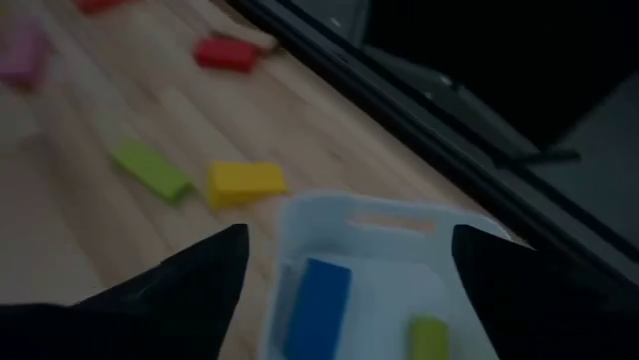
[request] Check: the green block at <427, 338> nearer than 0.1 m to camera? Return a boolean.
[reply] False
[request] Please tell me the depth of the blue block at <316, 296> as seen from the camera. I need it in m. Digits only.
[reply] 0.207
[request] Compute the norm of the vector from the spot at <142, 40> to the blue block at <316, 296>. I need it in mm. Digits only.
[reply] 350
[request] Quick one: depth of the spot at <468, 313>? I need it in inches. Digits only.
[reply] 8.9
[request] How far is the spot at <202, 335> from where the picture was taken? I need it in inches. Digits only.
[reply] 3.0
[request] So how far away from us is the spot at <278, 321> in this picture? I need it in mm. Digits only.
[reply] 216
